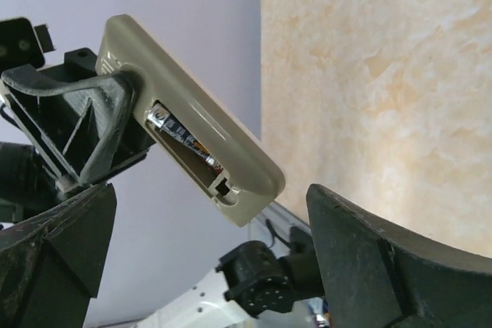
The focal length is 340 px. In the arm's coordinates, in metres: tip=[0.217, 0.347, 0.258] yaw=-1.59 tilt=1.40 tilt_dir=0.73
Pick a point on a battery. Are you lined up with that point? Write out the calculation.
Battery: pixel (163, 120)
Where the gripper would land if it went straight down: (261, 187)
Error right in the image: about -0.034 m
Error up in the image: about 0.030 m
Image right, in the arm's axes = (cos(yaw), sin(yaw)) = (cos(-1.59), sin(-1.59)) = (-0.019, -1.000)
Image up, in the arm's axes = (-sin(yaw), cos(yaw)) = (1.000, -0.019)
Move = error right * image right + error up * image up = -0.034 * (-0.019, -1.000) + 0.030 * (1.000, -0.019) = (0.031, 0.033) m
Goal = tip + move = (0.217, 0.347) + (0.031, 0.033) = (0.248, 0.380) m
Length of the move = sqrt(0.031^2 + 0.033^2) = 0.045 m
Lined up (within 0.02 m)? 0.045 >= 0.02, so no
